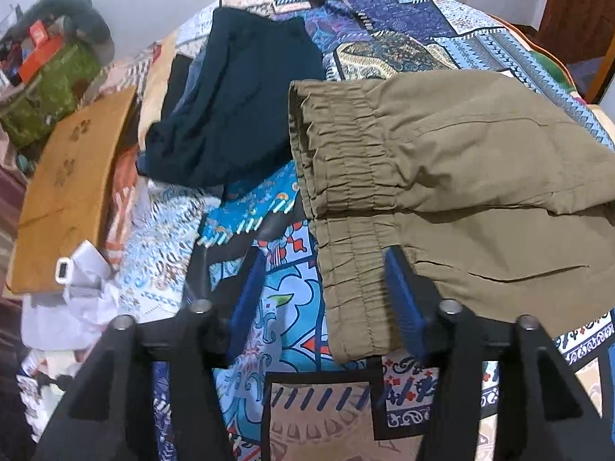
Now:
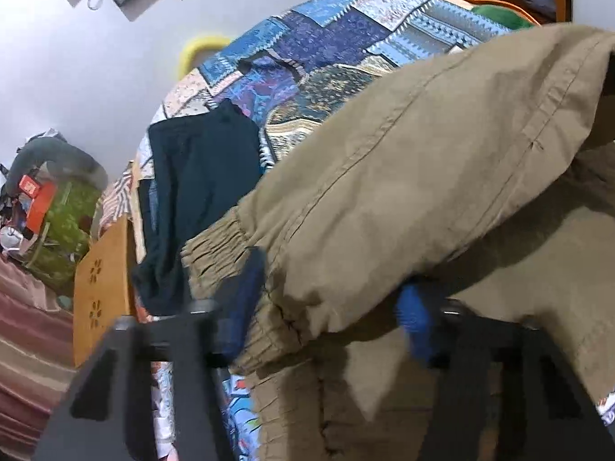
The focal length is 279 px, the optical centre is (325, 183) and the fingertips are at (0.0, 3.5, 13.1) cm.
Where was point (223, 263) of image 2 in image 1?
[342, 113]
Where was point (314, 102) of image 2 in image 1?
[390, 53]
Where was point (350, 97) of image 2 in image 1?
[421, 63]
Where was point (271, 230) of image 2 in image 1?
[399, 115]
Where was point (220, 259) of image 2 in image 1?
[338, 108]
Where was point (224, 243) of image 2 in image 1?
[342, 98]
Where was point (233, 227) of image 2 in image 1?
[355, 92]
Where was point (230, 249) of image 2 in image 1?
[350, 106]
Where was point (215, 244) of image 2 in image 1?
[330, 94]
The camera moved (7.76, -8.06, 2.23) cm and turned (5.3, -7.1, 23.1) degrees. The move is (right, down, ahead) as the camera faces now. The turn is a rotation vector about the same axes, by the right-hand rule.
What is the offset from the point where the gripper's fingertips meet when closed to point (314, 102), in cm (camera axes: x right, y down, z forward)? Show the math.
In image 1: (390, 53)
Lens distortion: noticeable, but triangulation still works here
Without the rotation = (390, 53) rotated by (-5.3, 7.1, -23.1) degrees = (372, 59)
Disparity in x = 372 - 314 = 58 px
Pixels from centre = 372 - 325 = 47 px
Depth = (focal length * move right - pixels from centre * move ahead) / disparity = (279 * 7.76 - 47 * 2.23) / 58 = (2165.04 - 104.81) / 58 = 2060.23 / 58 = 35.5 cm
Right of the camera ≈ -1.4 cm
Down from the camera ≈ -10.5 cm
Offset = (right, down, depth) - fingertips = (-1.4, -10.5, 35.5) - (0.0, 3.5, 13.1) = (-1.4, -14.0, 22.4) cm
Between the fingers? no
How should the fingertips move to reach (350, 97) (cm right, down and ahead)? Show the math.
In image 1: (421, 63)
Lens distortion: too large to triangulate
Estimated depth ≈ 33.8 cm
Right of the camera ≈ 3.1 cm
Down from the camera ≈ -10.8 cm
Offset = (right, down, depth) - fingertips = (3.1, -10.8, 33.8) - (0.0, 3.5, 13.1) = (3.1, -14.3, 20.7) cm
Between the fingers? no
